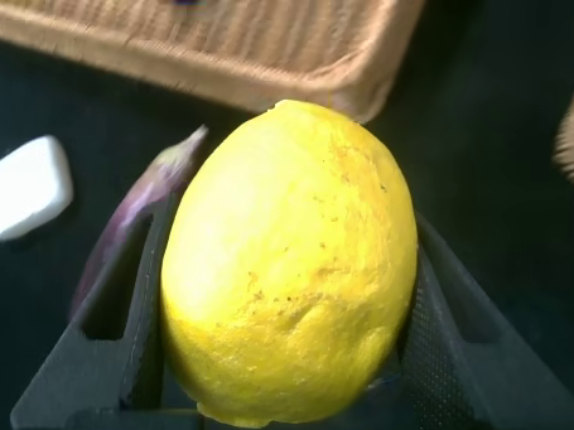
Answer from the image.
the yellow lemon at pixel [284, 257] width: 2.5 inches
the yellow lemon at pixel [284, 257] camera depth: 3.6 inches
